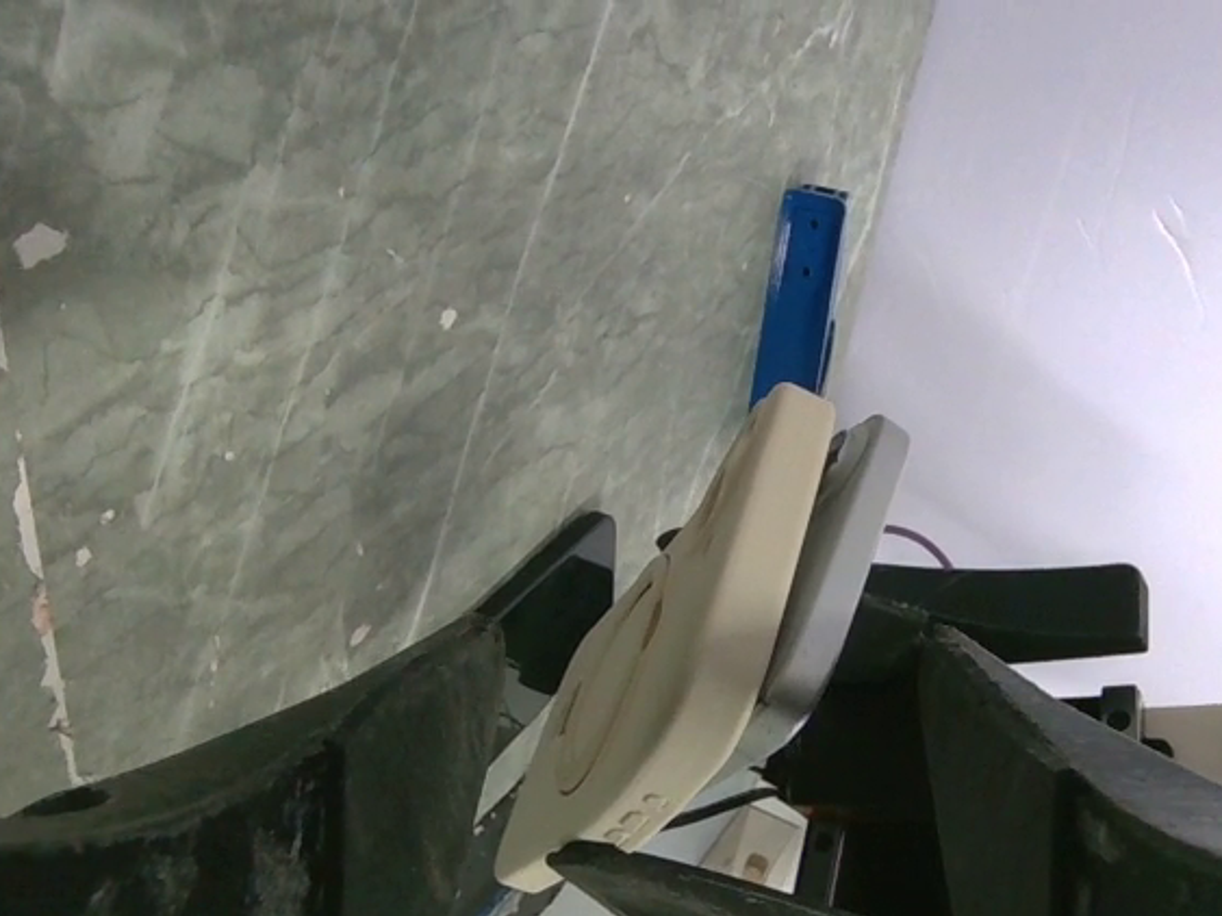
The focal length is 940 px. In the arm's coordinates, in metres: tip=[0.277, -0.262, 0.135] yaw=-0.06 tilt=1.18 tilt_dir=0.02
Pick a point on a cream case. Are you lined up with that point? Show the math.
Cream case: pixel (686, 630)
Where the gripper would land, going straight down: (708, 636)
Offset right in the image ≈ 0.000 m
Offset up in the image ≈ -0.001 m
Image right, in the arm's axes = (cos(yaw), sin(yaw)) = (cos(-0.06), sin(-0.06)) = (0.998, -0.060)
Image up, in the arm's axes = (-sin(yaw), cos(yaw)) = (0.060, 0.998)
Move = offset right × image right + offset up × image up = 0.000 × (0.998, -0.060) + (-0.001) × (0.060, 0.998) = (0.000, -0.001) m
Target = tip + move = (0.277, -0.262) + (0.000, -0.001) = (0.277, -0.263) m
Distance to move = √(0.000² + (-0.001)²) = 0.001 m
Lined up (within 0.02 m)? 0.001 < 0.02, so yes
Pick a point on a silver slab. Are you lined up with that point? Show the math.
Silver slab: pixel (849, 545)
Where the gripper would land, going straight down: (708, 636)
Offset right in the image ≈ 0.021 m
Offset up in the image ≈ 0.007 m
Image right, in the arm's axes = (cos(yaw), sin(yaw)) = (cos(-0.06), sin(-0.06)) = (0.998, -0.060)
Image up, in the arm's axes = (-sin(yaw), cos(yaw)) = (0.060, 0.998)
Move = offset right × image right + offset up × image up = 0.021 × (0.998, -0.060) + 0.007 × (0.060, 0.998) = (0.021, 0.006) m
Target = tip + move = (0.277, -0.262) + (0.021, 0.006) = (0.298, -0.256) m
Distance to move = √(0.021² + 0.006²) = 0.022 m
Lined up (within 0.02 m)? 0.022 ≥ 0.02, so no
